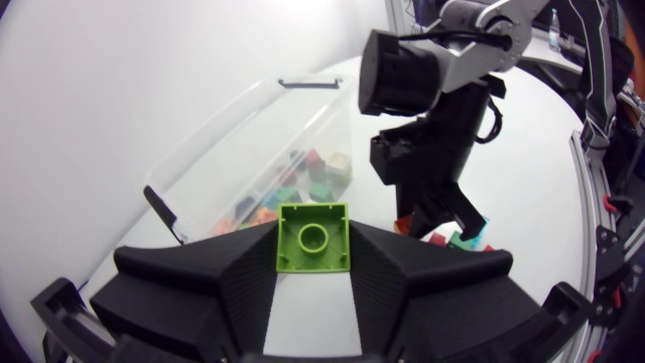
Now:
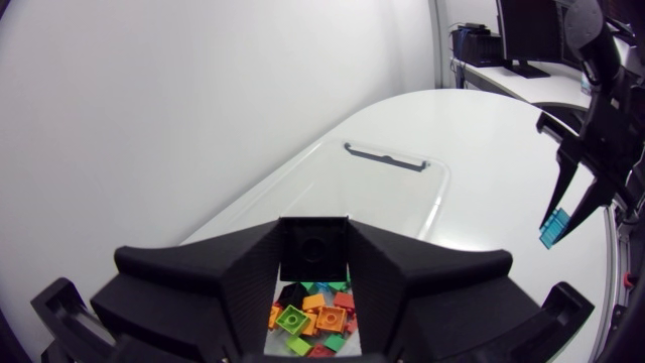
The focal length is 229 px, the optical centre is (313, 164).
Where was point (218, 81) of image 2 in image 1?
[184, 53]
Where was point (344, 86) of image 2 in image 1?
[300, 51]
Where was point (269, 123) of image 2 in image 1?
[231, 86]
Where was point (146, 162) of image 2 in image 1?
[128, 127]
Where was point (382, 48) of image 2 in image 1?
[337, 17]
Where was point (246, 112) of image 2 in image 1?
[210, 78]
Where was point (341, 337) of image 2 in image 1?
hidden
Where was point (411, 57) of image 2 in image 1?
[370, 24]
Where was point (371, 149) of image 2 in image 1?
[299, 80]
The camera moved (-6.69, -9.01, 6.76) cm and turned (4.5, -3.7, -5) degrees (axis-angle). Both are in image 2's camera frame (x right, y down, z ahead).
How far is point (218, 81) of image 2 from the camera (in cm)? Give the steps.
Match in image 1: (184, 53)
Lens distortion: too large to triangulate
Depth ≈ 44.5 cm
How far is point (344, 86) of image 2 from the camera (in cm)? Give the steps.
Match in image 1: (300, 51)
Lens distortion: too large to triangulate
Depth ≈ 73.3 cm
